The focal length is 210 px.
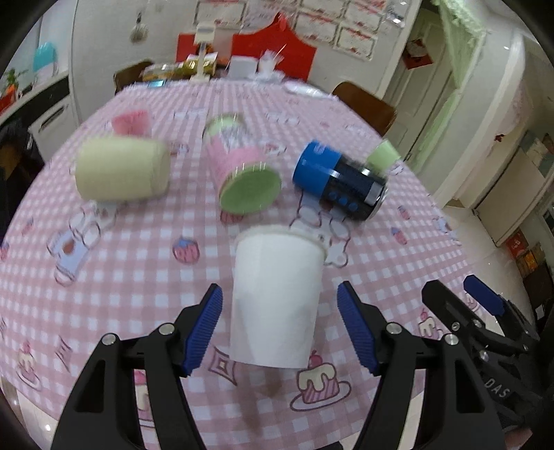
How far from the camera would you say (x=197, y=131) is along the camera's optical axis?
1.106 ft

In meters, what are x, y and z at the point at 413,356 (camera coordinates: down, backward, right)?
(0.045, -0.056, 0.049)

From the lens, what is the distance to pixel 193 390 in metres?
0.12

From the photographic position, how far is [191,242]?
0.655 feet

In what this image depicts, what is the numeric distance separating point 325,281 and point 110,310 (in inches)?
8.18

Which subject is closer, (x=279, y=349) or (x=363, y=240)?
(x=279, y=349)

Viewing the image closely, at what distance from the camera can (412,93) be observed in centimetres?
152.1

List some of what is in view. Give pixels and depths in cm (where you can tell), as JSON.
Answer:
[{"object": "pink checked tablecloth", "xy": [139, 277], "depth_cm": 16.2}, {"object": "cream cup", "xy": [121, 173], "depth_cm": 16.7}, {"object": "white paper cup", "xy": [277, 298]}, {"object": "green lid", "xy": [246, 177], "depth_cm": 19.0}, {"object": "blue-capped black can", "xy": [343, 180], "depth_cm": 23.4}]

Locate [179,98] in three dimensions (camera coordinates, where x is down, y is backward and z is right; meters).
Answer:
(-0.356, -0.441, -0.267)

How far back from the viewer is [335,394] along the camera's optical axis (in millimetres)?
136

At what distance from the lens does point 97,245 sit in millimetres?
166

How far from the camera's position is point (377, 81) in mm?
1106

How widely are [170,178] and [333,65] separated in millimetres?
1320

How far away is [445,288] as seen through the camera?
0.10 m

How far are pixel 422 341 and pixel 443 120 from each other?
2284mm

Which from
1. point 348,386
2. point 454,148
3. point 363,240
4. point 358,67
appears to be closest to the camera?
point 348,386

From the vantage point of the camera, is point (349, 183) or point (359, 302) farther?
point (349, 183)

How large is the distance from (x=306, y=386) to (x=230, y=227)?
17.1cm
